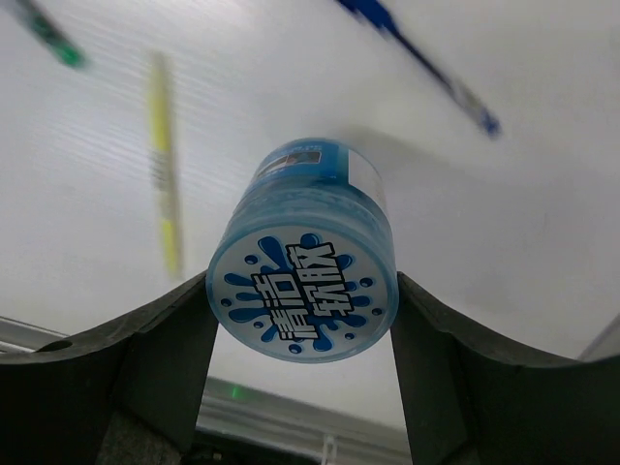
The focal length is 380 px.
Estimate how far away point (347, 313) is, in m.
0.125
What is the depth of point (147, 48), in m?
0.203
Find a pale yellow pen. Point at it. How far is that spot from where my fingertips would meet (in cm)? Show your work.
Where the fingertips would meet: pixel (303, 278), depth ≈ 14.9 cm
Pale yellow pen: pixel (160, 92), depth ≈ 21.3 cm
Ahead = object depth − fingertip depth = 21.3 − 14.9 = 6.4 cm
Right of the fingertips ≈ -8.4 cm
Down from the fingertips ≈ -9.7 cm
Straight-line distance = √(ahead² + right² + down²) = √(6.4² + (-8.4)² + (-9.7)²) = 14.3 cm
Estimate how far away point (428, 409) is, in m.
0.091
